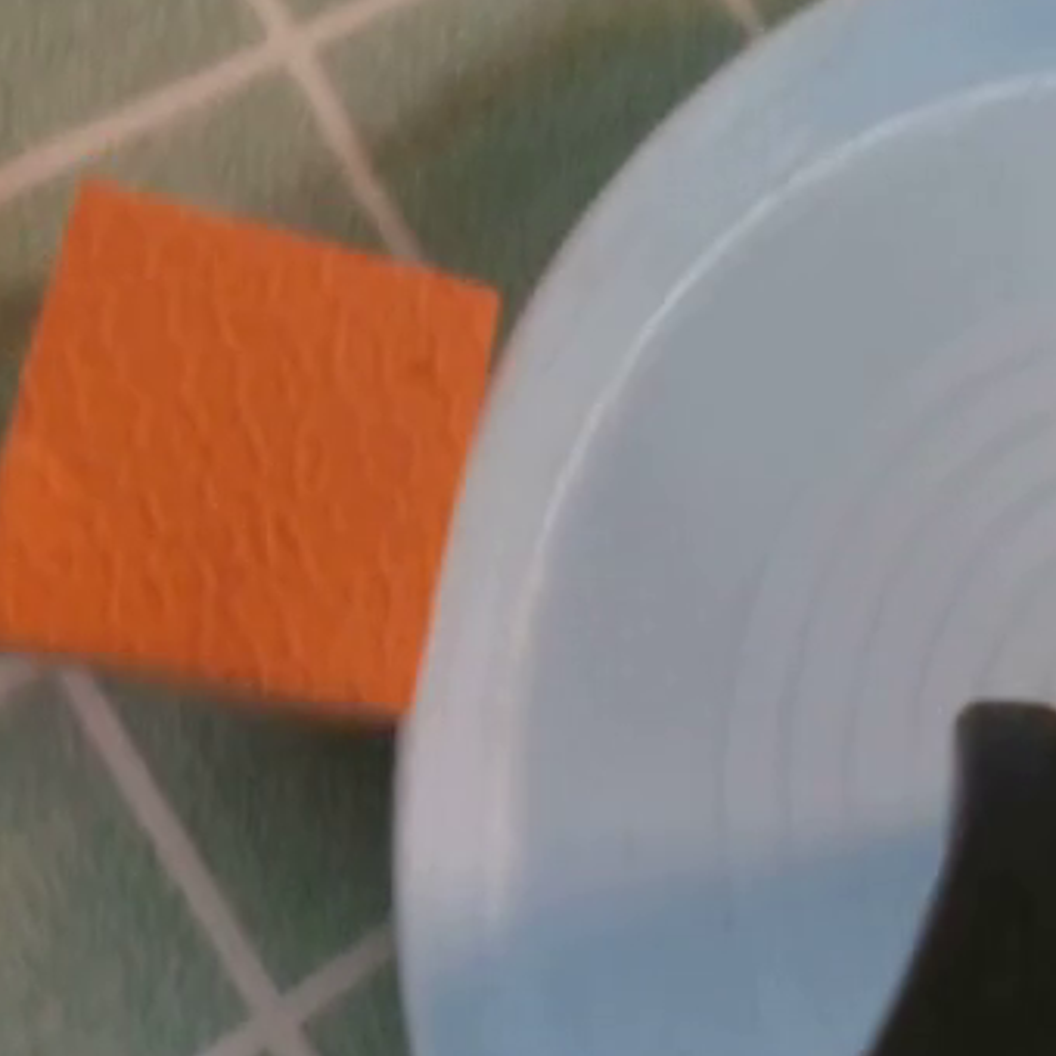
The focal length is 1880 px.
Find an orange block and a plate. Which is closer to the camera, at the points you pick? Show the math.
Orange block: at (237, 448), depth ≈ 15.5 cm
Plate: at (706, 545), depth ≈ 19.9 cm
Depths: 15.5 < 19.9
Closer to the camera: orange block
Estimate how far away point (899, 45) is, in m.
0.213
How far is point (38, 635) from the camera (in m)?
0.146
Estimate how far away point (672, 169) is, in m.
0.199
